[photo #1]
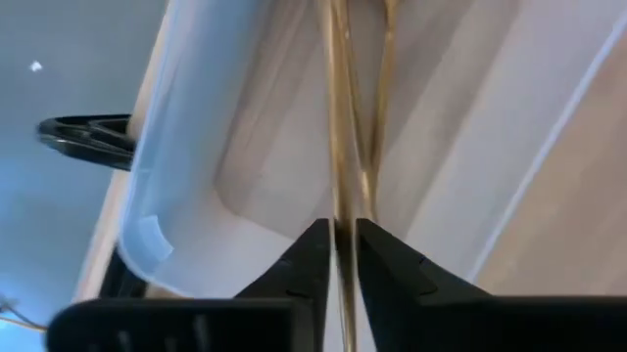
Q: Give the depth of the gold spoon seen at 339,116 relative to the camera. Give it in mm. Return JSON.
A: {"answer_mm": 152}
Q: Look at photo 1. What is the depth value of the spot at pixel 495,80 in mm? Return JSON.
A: {"answer_mm": 150}
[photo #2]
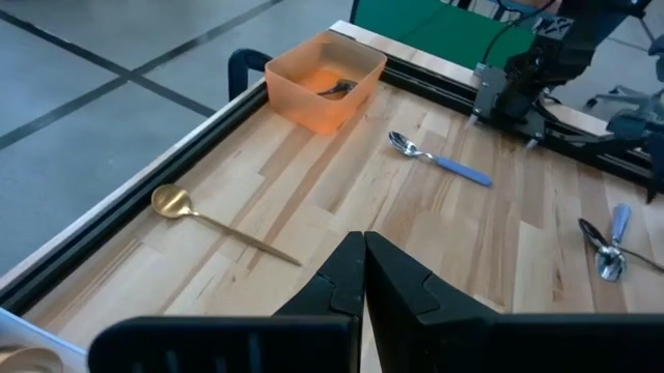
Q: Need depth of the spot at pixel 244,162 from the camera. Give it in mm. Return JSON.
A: {"answer_mm": 439}
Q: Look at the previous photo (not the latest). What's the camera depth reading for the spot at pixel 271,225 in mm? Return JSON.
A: {"answer_mm": 177}
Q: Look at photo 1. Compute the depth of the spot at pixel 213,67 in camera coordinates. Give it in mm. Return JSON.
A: {"answer_mm": 137}
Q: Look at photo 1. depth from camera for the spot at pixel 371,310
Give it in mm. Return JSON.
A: {"answer_mm": 86}
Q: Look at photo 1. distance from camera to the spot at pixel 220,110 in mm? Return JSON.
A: {"answer_mm": 153}
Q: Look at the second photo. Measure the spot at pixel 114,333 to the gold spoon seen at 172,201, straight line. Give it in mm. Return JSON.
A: {"answer_mm": 364}
